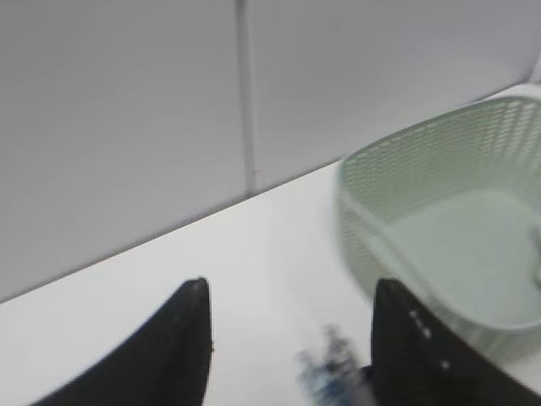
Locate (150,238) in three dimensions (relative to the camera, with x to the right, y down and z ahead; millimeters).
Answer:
(-93, 27, 384)

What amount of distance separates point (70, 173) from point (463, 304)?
0.939 feet

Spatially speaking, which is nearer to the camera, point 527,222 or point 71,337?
point 71,337

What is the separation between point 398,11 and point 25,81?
0.28 meters

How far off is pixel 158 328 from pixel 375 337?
50mm

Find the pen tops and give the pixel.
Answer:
[334, 385]

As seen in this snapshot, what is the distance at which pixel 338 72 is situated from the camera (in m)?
0.40

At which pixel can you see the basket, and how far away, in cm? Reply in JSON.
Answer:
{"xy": [409, 202], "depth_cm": 41.7}

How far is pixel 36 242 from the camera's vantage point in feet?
1.08

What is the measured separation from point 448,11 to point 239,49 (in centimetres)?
21.6

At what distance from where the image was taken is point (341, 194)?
1.013 feet

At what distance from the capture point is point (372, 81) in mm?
434

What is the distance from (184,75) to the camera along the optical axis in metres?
0.32

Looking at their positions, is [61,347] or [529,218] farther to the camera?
[529,218]

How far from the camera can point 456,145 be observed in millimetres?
409

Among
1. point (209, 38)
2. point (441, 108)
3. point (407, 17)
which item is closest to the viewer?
point (209, 38)

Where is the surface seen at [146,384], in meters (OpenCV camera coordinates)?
(-0.019, 0.027, 0.076)

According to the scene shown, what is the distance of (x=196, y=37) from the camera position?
306 millimetres

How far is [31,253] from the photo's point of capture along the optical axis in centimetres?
33.5
